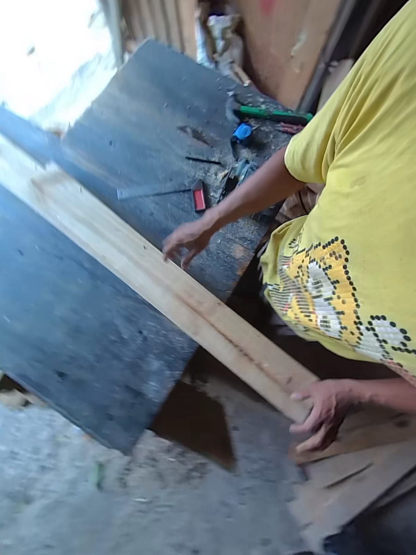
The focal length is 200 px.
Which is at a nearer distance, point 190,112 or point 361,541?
point 190,112

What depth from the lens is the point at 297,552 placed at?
1148 mm

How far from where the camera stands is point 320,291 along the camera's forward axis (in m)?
0.31

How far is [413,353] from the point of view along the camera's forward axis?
0.666 ft

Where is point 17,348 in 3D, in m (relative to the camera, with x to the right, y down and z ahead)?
(-0.594, 0.220, 0.636)

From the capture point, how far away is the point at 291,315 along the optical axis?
429mm

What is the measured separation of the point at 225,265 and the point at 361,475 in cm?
152.7

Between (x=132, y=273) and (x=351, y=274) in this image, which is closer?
(x=351, y=274)

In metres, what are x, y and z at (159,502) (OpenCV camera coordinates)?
(-0.294, 1.361, 1.232)

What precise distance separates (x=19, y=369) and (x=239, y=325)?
689mm

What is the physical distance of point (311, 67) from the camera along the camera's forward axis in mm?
1210

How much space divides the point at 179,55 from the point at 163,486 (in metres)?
2.20

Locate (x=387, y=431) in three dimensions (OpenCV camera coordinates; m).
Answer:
(1.077, 0.925, 1.221)

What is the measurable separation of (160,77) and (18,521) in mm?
2429

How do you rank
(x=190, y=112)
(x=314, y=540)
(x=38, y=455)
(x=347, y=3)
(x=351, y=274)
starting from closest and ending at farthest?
(x=351, y=274)
(x=190, y=112)
(x=347, y=3)
(x=314, y=540)
(x=38, y=455)

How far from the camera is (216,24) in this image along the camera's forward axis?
1.26 meters

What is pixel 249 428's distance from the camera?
1.30 meters

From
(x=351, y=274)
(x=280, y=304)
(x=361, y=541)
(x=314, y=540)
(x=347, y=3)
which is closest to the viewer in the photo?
(x=351, y=274)

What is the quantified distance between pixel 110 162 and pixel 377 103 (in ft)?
2.67

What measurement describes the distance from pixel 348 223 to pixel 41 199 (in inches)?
33.11

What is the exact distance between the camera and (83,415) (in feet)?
1.97

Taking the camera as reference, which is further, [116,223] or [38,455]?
[38,455]

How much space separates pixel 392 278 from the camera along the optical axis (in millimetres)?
200
